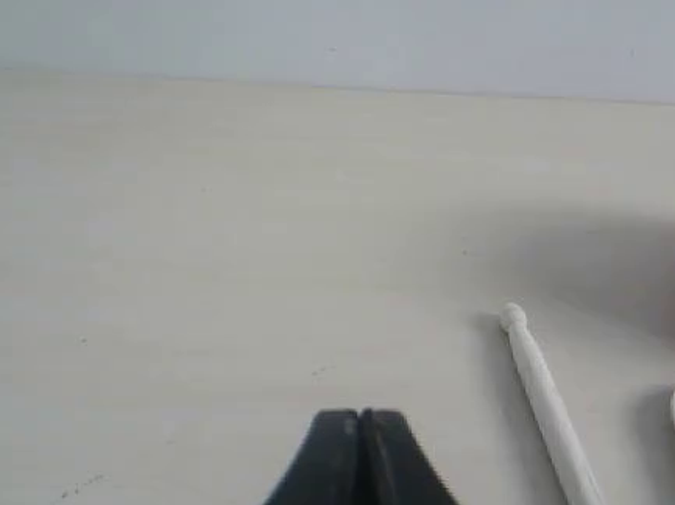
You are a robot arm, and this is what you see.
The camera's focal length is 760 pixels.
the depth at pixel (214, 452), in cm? Roughly 34.3 cm from the viewpoint.
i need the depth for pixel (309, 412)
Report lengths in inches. The depth is 14.3 in.
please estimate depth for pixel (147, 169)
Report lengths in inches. Pixel (147, 169) sits about 21.9 in away.
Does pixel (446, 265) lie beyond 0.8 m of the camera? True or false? False.
